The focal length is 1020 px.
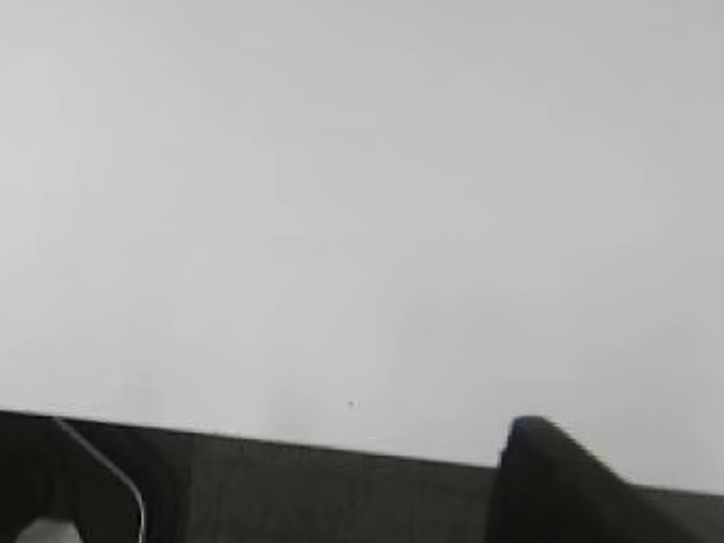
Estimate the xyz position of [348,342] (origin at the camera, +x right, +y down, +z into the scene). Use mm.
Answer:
(-4, 20, 292)

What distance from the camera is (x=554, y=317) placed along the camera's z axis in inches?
11.70

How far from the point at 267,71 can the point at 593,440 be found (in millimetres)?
141

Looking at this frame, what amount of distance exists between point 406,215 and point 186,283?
0.067 metres

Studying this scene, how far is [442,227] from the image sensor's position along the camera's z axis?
29.9 cm

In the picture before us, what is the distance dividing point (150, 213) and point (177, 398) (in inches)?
2.16

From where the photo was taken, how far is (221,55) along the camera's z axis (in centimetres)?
30.4

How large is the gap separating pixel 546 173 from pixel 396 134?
44 millimetres

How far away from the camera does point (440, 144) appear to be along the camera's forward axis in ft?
0.995

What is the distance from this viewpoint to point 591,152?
1.003 ft

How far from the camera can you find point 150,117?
299mm

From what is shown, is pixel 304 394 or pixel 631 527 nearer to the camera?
pixel 631 527

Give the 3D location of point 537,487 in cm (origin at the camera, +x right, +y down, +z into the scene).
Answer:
(1.8, 2.2, 10.6)

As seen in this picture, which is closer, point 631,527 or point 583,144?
point 631,527

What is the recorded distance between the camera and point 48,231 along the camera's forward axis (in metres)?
0.292

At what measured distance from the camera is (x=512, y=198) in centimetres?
30.2

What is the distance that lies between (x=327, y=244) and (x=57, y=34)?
4.09 inches

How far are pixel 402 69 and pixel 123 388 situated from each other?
0.406 ft

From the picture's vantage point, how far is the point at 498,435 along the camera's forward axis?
11.41 inches

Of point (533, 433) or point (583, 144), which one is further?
point (583, 144)

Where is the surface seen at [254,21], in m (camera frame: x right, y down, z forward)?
(-0.032, -0.075, 0.306)
